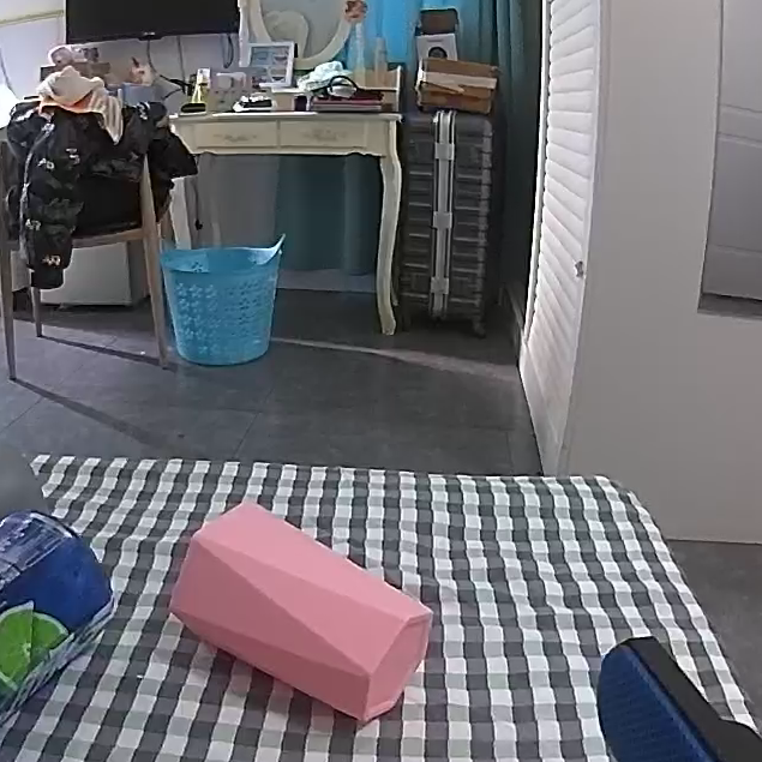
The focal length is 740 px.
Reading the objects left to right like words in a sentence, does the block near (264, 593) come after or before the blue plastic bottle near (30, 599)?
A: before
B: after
B: after
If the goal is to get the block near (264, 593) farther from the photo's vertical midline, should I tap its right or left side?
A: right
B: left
A: right
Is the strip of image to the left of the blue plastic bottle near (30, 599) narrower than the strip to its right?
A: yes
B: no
A: yes
